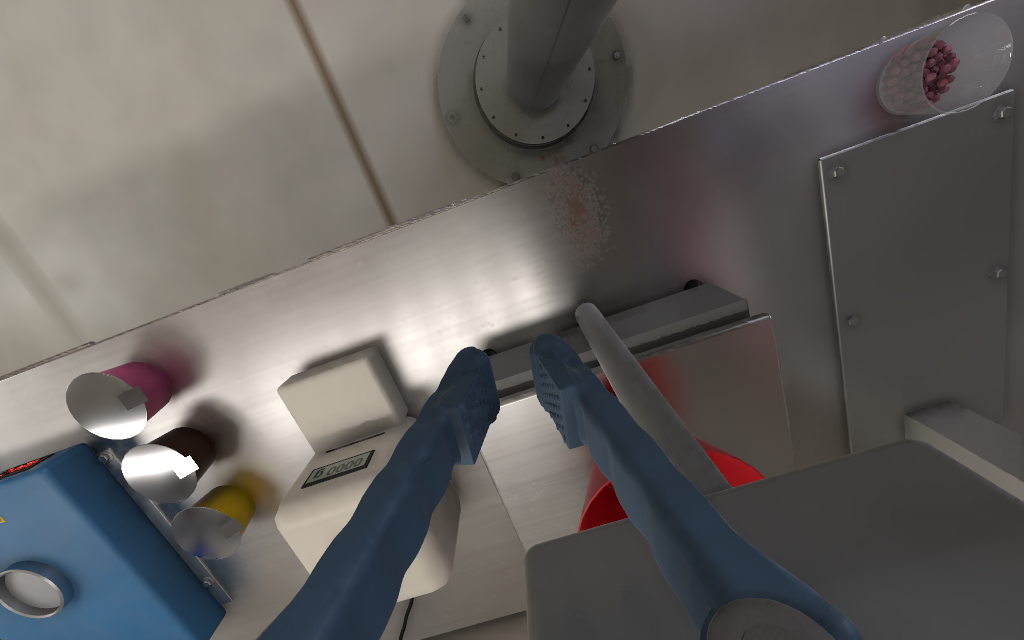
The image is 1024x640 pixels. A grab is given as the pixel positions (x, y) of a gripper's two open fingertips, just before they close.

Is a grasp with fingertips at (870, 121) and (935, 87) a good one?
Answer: Yes

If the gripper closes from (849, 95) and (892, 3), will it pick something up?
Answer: No

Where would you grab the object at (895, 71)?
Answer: [[883, 116], [934, 24]]

